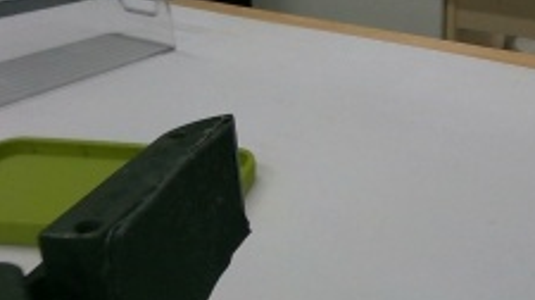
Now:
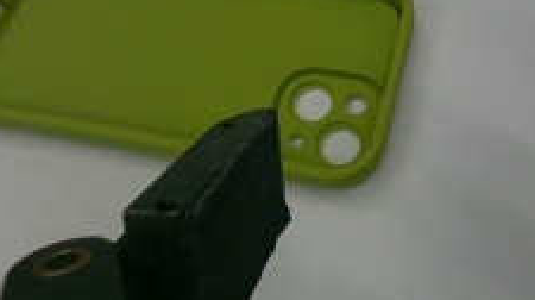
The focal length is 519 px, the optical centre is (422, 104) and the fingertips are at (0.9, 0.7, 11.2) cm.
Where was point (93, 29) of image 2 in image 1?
[28, 186]
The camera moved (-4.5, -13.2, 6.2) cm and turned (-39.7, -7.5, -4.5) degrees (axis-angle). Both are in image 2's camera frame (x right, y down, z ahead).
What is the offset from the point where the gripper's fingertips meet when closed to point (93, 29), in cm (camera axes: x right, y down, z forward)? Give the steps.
Same point in image 1: (28, 186)
Lens distortion: small
With the camera's turn undone = (28, 186) rotated by (39.7, 7.5, 4.5) degrees = (84, -228)
Parallax in y = -228 - 29 = -257 px
Pixels from centre = -228 - 104 = -332 px
Depth = (focal length × move down - pixels from centre × move ahead) / parallax = (519 × (-13.2) - (-332) × 6.2) / (-257) = (-6850.8 - (-2058.4)) / (-257) = -4792.4 / (-257) = 18.6 cm
Right of the camera = (x - centre x) × depth / focal length = (93 - 422) × 18.6 / 519 = -11.8 cm
Down from the camera = (y - centre y) × depth / focal length = (29 - 104) × 18.6 / 519 = -2.7 cm
Offset = (right, down, depth) - fingertips = (-11.8, -2.7, 18.6) - (0.9, 0.7, 11.2) = (-12.7, -3.4, 7.4) cm
Between the fingers? no
